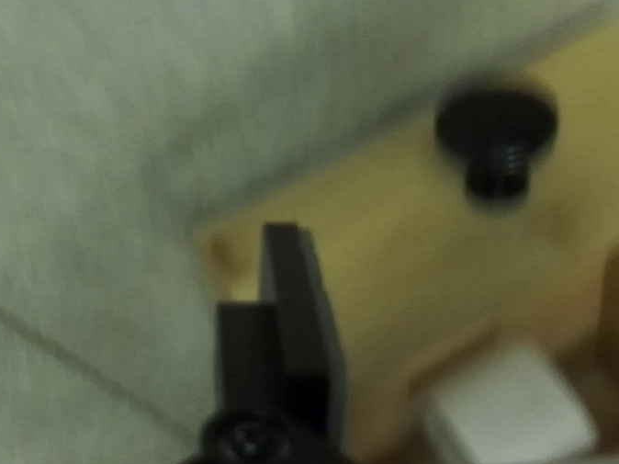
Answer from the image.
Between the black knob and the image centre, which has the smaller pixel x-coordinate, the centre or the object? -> the centre
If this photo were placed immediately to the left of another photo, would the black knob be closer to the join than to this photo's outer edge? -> yes
